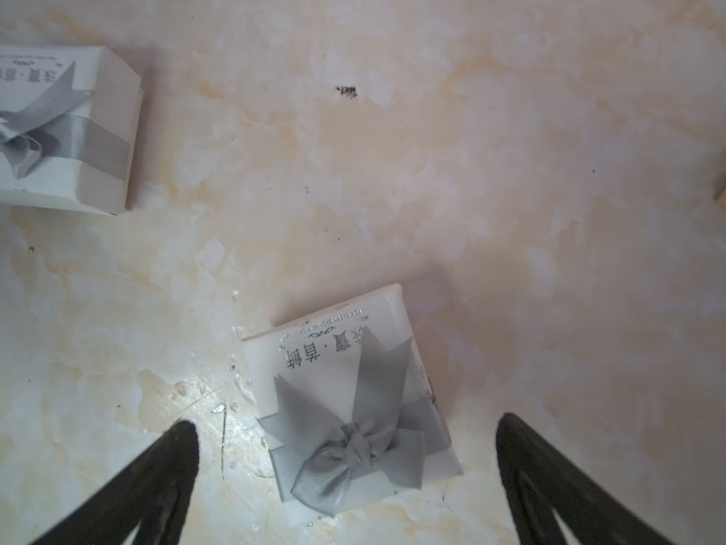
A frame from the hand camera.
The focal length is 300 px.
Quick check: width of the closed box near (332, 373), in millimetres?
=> 72 mm
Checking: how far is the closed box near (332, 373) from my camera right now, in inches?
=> 5.1 in
